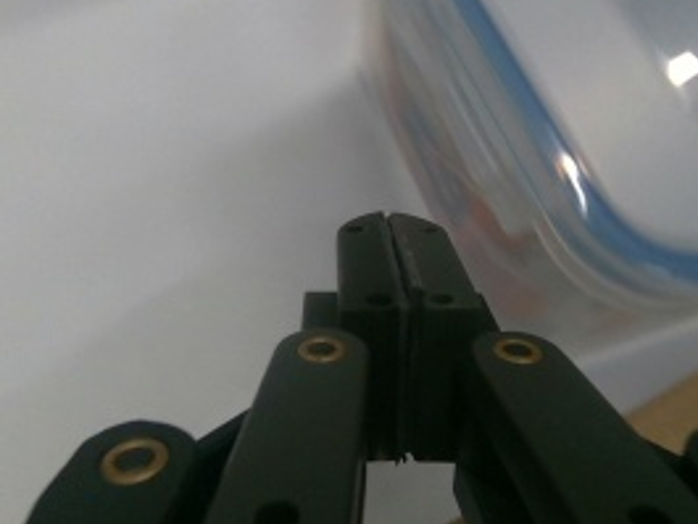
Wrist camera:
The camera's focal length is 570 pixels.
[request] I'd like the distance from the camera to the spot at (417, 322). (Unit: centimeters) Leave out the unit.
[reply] 9
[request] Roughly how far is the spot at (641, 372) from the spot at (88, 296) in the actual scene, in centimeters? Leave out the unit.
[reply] 15
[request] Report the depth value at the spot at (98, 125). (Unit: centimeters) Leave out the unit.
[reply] 17
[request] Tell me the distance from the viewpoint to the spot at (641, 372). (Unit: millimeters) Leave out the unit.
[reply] 152
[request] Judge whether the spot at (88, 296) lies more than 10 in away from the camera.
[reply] No.
